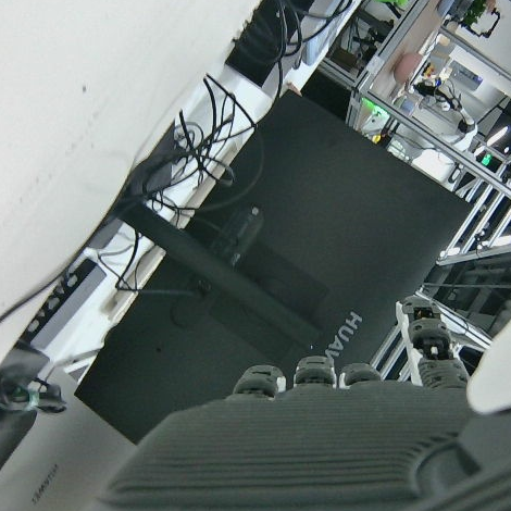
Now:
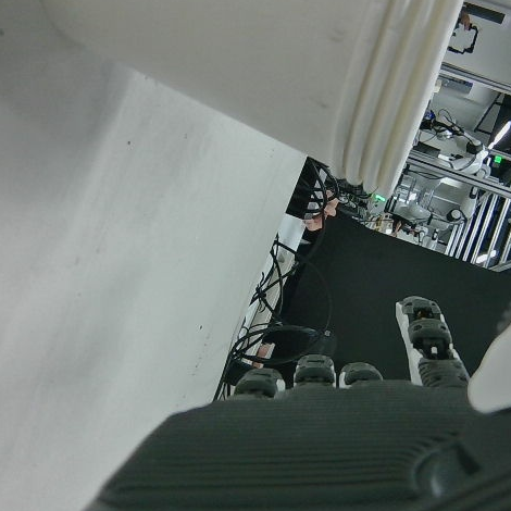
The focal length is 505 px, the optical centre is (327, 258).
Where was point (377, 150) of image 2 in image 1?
out of view
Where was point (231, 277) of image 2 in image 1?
[140, 56]
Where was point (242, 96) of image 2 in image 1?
out of view
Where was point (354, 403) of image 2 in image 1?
on the gripper
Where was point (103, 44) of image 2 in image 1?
out of view
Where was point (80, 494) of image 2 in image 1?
out of view
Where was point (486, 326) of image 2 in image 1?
[423, 241]
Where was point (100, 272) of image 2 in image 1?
out of view
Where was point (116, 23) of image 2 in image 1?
out of view
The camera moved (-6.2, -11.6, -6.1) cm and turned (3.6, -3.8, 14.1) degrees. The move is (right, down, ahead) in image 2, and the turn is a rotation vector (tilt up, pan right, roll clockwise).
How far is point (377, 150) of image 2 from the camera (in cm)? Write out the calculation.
Match in image 1: out of view, so can't triangulate
Depth by eye ≈ 14.3 cm
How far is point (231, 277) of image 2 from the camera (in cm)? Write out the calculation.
Match in image 1: (140, 56)
Lens distortion: small
Corrected for the turn = (140, 56) rotated by (-3.6, 3.8, -14.1) degrees = (143, 141)
Disparity in y = 141 - 277 = -136 px
Pixels from centre = 141 - 258 = -117 px
Depth = (focal length · move down - pixels from centre · move ahead) / disparity = (505 · (-11.6) - (-117) · (-6.1)) / (-136) = (-5858 - 713.7) / (-136) = -6571.7 / (-136) = 48.3 cm
